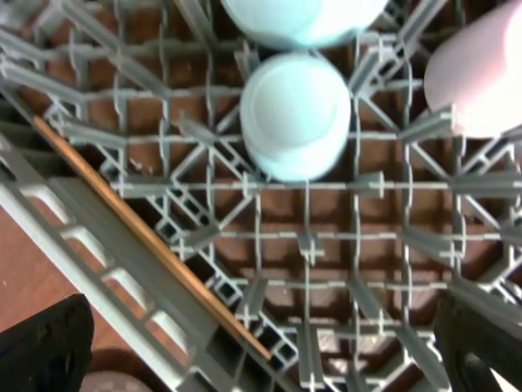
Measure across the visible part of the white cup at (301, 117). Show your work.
Actual size: about 5.6 cm
Edges: (240, 117), (349, 117)
Size in the image = 349 - 240 = 109 px
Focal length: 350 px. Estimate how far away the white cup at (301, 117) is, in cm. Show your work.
Distance = focal length * actual size / size in the image = 350 * 5.6 / 109 = 18.0 cm
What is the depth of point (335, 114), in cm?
17.8
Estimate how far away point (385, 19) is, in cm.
26.2
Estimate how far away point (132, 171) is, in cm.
29.8
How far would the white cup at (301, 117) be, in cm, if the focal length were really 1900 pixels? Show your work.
Distance = focal length * actual size / size in the image = 1900 * 5.6 / 109 = 97.6 cm
